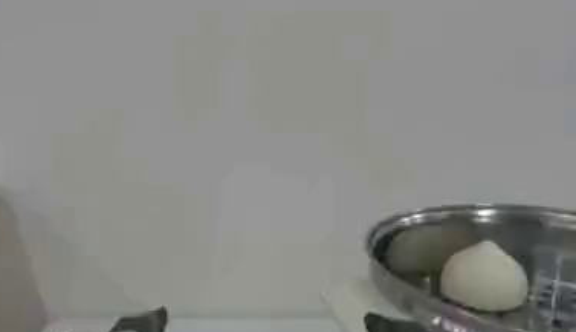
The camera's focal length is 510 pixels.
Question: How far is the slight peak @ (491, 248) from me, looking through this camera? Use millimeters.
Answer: Roughly 474 millimeters

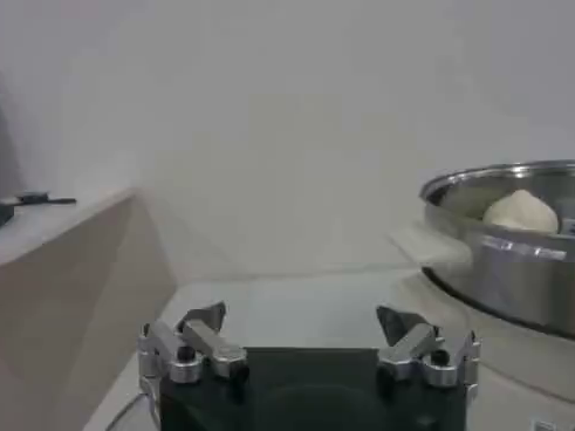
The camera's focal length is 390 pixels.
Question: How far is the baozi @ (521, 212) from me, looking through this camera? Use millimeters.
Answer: Roughly 423 millimeters

